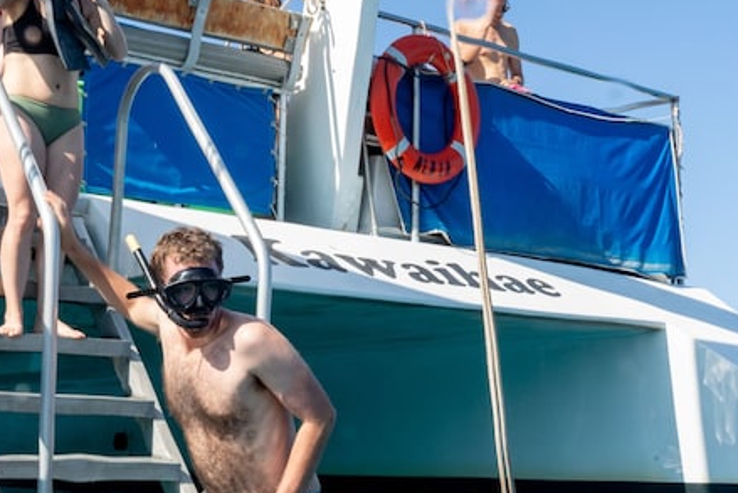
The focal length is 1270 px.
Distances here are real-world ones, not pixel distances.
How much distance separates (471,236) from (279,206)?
1.50 meters

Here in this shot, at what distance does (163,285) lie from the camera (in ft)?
14.3

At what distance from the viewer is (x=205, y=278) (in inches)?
170

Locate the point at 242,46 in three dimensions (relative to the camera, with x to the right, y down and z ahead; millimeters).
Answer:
(-842, -1336, 8468)

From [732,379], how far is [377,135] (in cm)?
281

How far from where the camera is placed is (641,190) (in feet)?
33.9

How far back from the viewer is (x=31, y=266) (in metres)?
5.77

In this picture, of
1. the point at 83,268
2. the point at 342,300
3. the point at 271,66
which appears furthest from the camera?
the point at 271,66

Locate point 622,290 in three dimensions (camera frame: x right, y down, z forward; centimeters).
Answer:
(173, 30, 891)

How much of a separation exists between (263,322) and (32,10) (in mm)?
1955

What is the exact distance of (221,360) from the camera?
4.51 meters

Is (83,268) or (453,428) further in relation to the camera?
(453,428)

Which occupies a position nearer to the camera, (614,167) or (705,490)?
(705,490)

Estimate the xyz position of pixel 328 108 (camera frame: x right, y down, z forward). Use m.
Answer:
(-0.27, -0.91, 8.44)

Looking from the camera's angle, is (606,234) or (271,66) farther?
(606,234)

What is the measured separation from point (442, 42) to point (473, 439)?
291 centimetres

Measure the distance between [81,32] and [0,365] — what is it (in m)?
4.39

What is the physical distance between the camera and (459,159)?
8.99m

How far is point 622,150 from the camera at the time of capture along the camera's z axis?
10.3 m

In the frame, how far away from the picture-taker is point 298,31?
8.54m

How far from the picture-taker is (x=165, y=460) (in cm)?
500

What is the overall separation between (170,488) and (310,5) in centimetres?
439

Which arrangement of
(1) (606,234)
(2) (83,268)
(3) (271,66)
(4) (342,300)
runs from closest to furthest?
(2) (83,268)
(4) (342,300)
(3) (271,66)
(1) (606,234)
